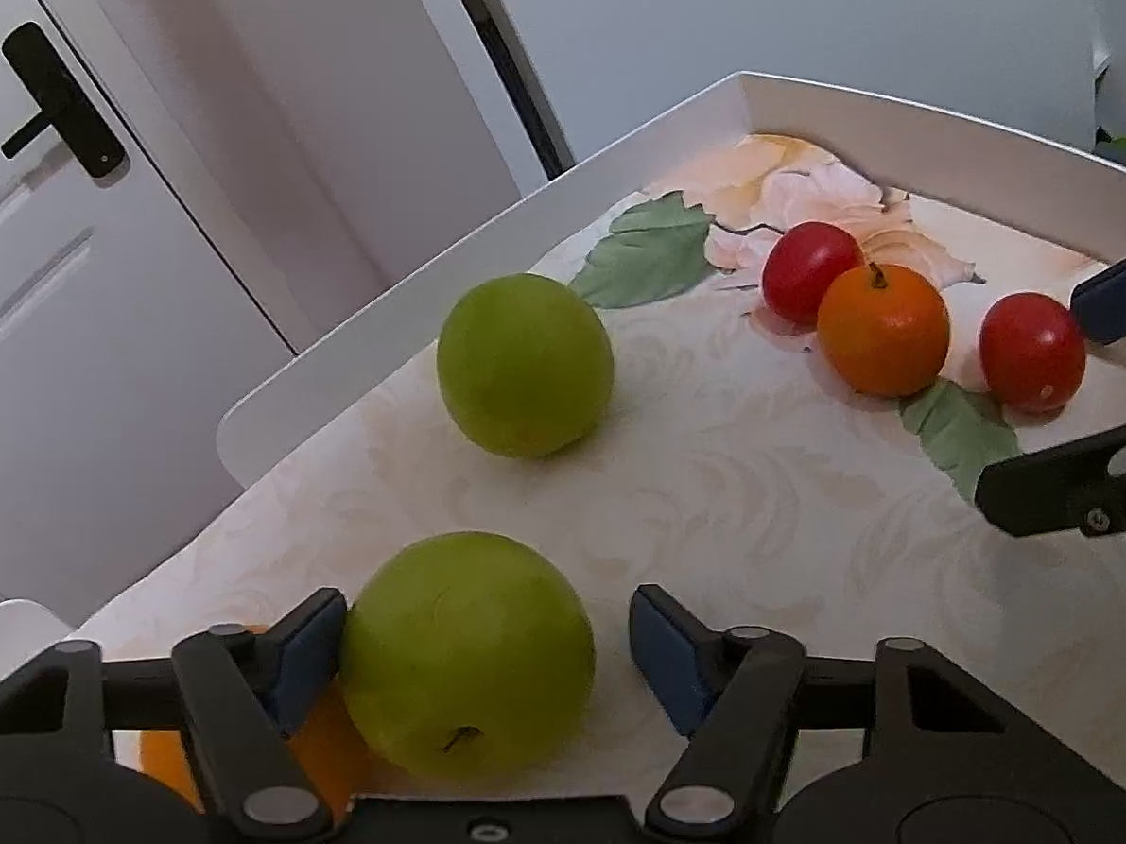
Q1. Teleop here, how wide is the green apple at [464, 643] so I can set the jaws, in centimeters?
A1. 5.0

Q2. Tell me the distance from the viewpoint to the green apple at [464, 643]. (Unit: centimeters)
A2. 12.6

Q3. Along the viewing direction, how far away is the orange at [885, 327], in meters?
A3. 0.159

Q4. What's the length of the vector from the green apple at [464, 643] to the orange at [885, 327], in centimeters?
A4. 12.9

